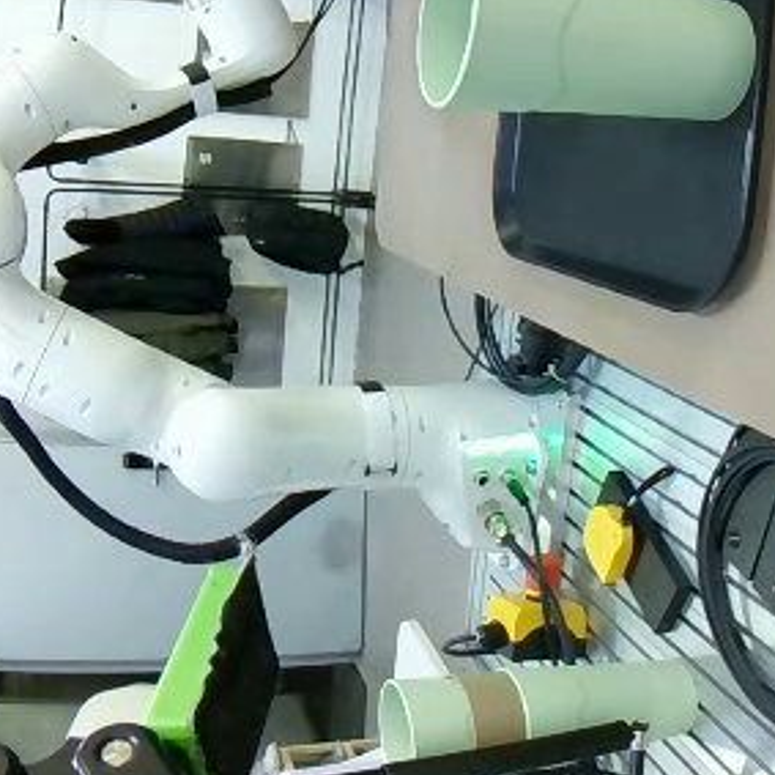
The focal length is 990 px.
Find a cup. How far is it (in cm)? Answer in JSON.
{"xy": [527, 26], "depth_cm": 43.4}
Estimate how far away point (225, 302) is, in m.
4.077
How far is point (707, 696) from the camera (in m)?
0.764
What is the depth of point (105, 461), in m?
4.061
